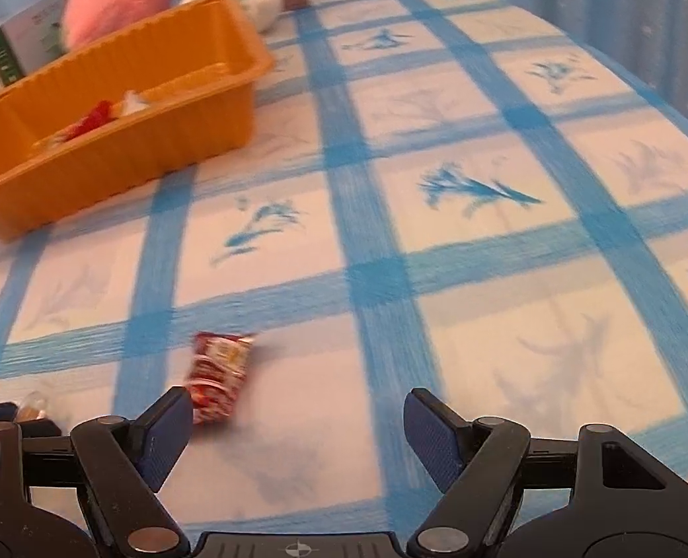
### i need the depth for the pink plush at pixel 108,1
(Unit: inches)
Around 19.2 inches.

### closest to cam between the red foil candy at pixel 220,374 and the orange tray at pixel 101,166?
The red foil candy.

### depth of the spot at 377,411
(Unit: inches)
Around 7.2 inches.

### depth of the spot at 484,412
(Unit: inches)
Around 6.8 inches.

### When you look at this picture and think about how far things are from the camera, which would you say is nearer, the spot at 217,24 or the spot at 420,378?
The spot at 420,378.

### Verify: the spot at 558,328 has smaller depth from the camera than the spot at 273,115. Return a boolean.
True

